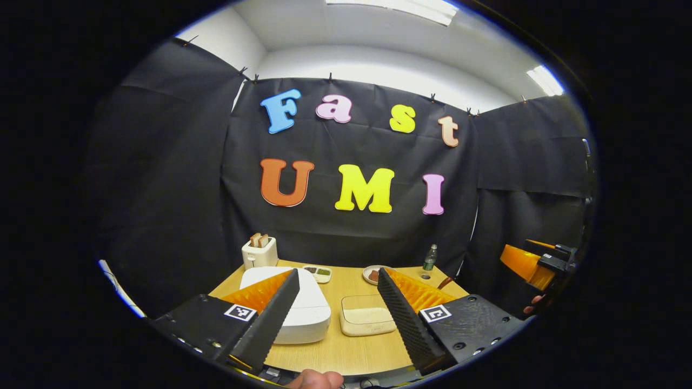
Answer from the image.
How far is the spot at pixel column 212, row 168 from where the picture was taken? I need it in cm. About 73.2 centimeters from the camera.
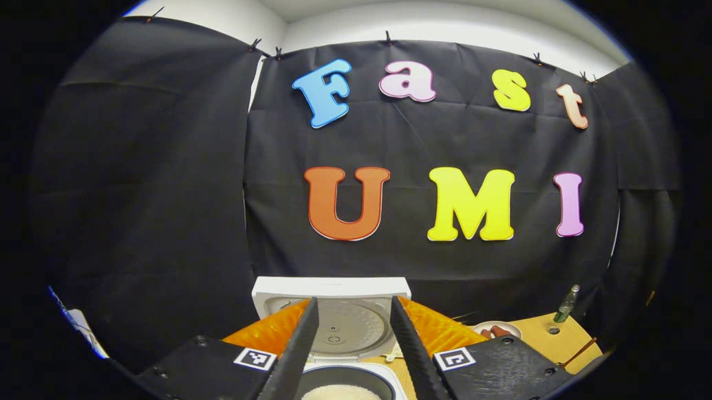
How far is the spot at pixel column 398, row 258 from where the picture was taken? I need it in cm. About 72.9 centimeters from the camera.
